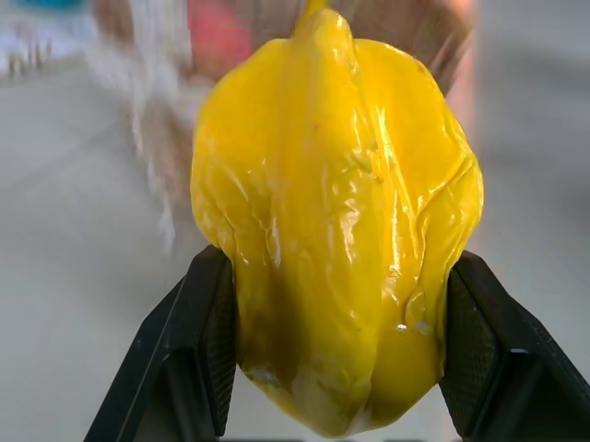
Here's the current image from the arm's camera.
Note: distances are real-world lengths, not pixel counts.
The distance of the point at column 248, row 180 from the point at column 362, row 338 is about 3.7cm.
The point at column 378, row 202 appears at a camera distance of 6.5cm.
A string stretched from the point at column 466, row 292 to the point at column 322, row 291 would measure 2.9cm.
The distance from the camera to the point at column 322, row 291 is 6.2cm.
